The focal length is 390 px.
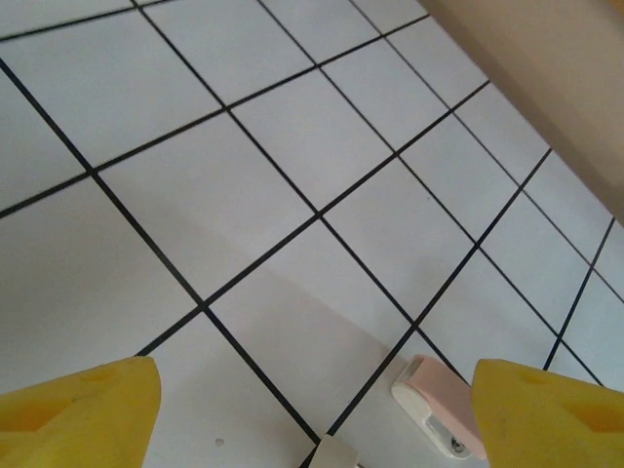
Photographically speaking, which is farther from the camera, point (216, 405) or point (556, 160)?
point (556, 160)

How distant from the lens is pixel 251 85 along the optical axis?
0.289 metres

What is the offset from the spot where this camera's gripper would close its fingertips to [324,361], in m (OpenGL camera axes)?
(0.007, -0.040, -0.135)

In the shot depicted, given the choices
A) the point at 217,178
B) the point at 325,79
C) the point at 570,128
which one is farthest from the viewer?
the point at 570,128

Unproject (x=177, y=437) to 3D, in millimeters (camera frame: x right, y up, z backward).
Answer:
(-64, -98, -186)

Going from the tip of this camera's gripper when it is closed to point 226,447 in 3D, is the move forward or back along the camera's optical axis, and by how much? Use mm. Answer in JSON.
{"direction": "forward", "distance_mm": 99}

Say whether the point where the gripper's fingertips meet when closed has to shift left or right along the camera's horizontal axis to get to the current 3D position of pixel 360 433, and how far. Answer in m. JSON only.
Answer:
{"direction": "right", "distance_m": 0.027}

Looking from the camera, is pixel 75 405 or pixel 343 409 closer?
pixel 75 405

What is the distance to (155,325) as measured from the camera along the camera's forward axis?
0.202m

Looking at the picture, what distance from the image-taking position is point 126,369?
0.083 metres

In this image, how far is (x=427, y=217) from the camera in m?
0.306

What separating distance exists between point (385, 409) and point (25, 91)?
0.284 metres

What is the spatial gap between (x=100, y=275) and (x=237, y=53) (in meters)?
0.195

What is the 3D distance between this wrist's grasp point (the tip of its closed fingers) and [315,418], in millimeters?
138

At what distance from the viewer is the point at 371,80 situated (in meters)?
0.345

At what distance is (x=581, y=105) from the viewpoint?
1.422 feet

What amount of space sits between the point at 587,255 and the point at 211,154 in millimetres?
360

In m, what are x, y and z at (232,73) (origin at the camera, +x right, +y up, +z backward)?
(-0.058, 0.121, -0.287)

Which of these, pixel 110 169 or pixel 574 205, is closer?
pixel 110 169

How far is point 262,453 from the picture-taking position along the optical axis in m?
0.197

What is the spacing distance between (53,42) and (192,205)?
137 mm

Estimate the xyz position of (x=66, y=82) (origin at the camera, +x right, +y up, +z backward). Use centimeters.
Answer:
(-14.9, 9.4, -23.4)

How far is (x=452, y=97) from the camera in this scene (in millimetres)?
383

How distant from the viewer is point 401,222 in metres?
0.294

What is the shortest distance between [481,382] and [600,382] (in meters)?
0.306

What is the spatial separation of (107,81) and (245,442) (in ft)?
0.760

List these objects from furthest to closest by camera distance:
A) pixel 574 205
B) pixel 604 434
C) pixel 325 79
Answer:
pixel 574 205 → pixel 325 79 → pixel 604 434
